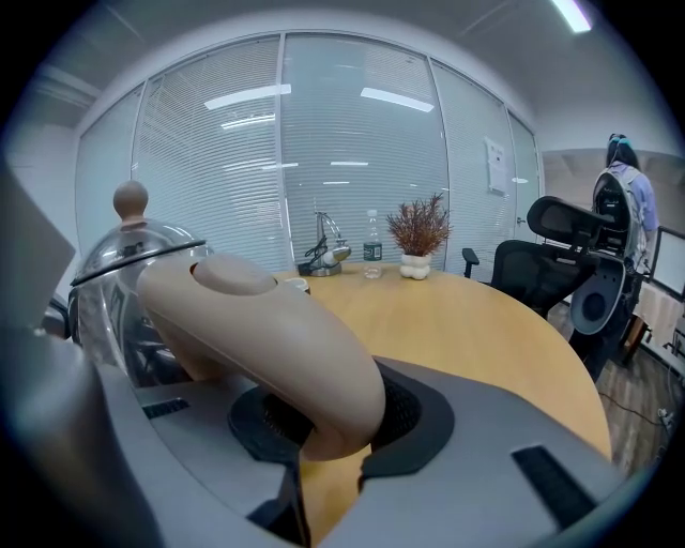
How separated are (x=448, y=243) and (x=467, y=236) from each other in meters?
0.217

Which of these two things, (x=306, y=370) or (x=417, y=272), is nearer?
(x=306, y=370)

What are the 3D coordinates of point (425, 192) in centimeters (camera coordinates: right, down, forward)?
(52.9, -53.3, 89.8)

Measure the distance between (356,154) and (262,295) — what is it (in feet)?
3.220

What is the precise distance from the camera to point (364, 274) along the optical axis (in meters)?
0.584

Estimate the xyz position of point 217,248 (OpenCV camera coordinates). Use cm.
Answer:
(-68.5, -14.7, 75.5)

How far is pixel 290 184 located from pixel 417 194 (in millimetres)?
755

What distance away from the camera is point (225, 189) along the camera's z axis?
0.679 metres

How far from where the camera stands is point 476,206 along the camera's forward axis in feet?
3.306

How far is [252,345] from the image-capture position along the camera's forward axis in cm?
4.7

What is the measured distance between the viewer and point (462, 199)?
0.965m

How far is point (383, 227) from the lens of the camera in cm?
91.6

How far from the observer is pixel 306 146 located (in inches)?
27.80

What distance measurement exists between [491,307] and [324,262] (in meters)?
0.546

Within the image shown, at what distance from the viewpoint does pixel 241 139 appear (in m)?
0.614

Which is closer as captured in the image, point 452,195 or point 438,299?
point 438,299

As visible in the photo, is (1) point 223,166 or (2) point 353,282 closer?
(2) point 353,282
